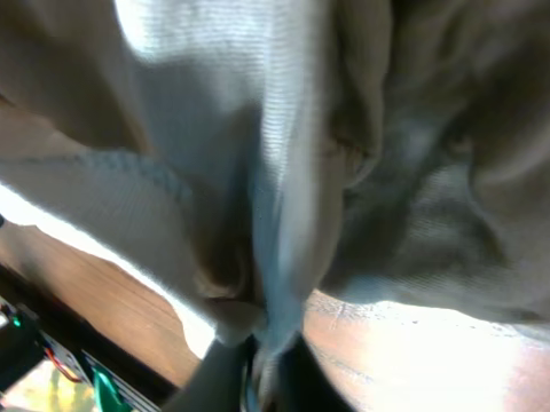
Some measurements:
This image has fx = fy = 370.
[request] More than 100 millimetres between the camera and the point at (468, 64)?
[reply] No
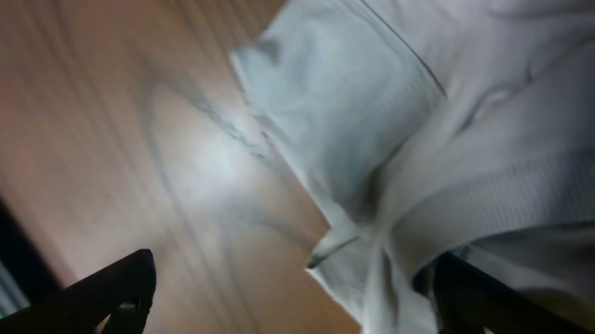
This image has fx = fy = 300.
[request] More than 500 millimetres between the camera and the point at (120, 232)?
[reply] No
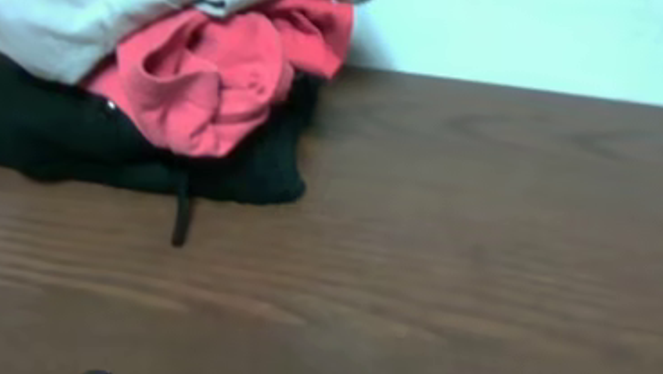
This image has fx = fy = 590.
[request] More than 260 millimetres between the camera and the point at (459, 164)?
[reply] Yes
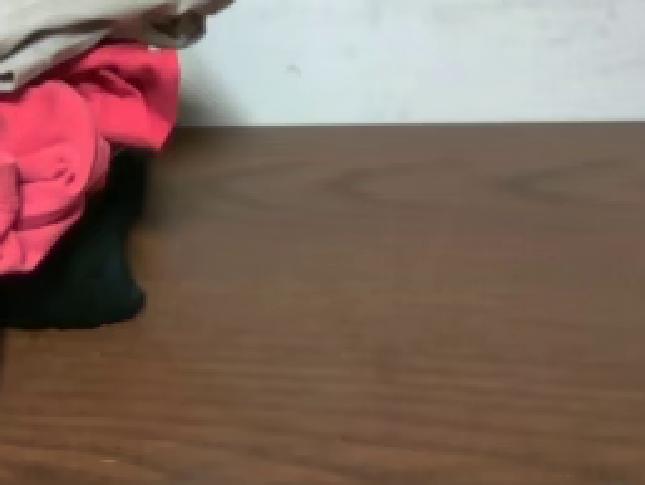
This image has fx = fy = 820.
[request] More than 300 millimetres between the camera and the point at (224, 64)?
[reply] Yes
